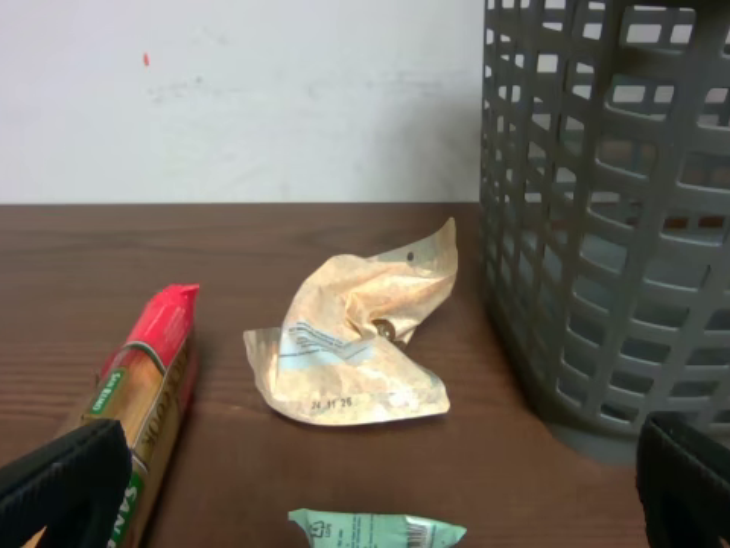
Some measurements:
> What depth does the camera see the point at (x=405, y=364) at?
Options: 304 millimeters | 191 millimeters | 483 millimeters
304 millimeters
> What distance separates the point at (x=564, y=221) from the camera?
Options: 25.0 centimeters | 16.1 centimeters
25.0 centimeters
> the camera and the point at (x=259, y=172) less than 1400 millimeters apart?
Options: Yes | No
Yes
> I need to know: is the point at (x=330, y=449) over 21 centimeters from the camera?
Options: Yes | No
Yes
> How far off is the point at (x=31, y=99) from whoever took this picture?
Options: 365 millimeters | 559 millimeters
559 millimeters
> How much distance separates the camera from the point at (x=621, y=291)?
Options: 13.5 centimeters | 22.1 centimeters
22.1 centimeters
